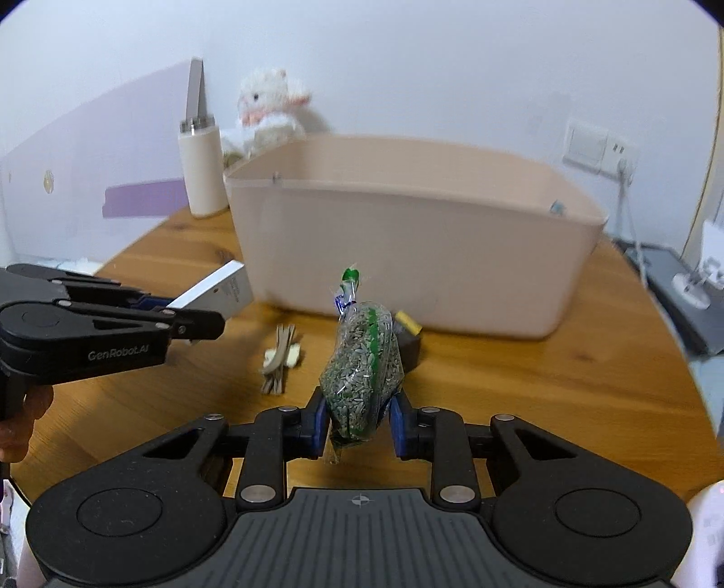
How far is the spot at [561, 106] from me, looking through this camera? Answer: 47.0 centimeters
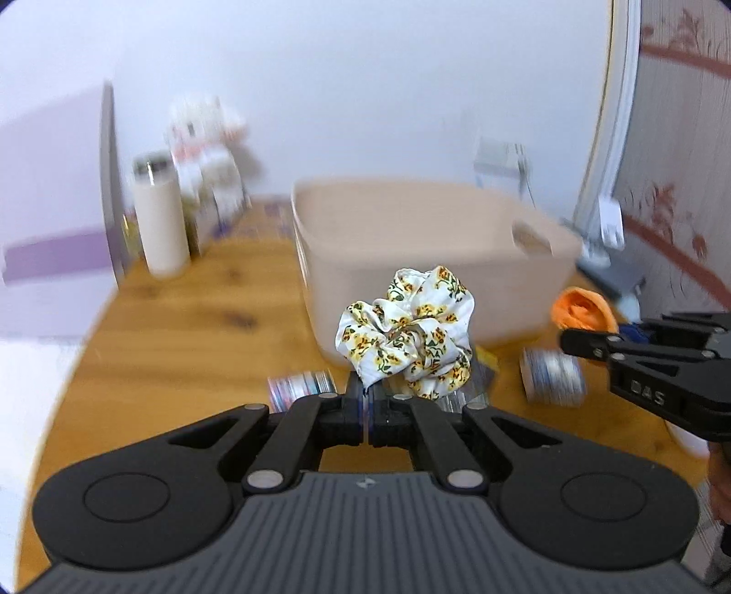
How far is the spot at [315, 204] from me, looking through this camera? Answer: 40.1 centimeters
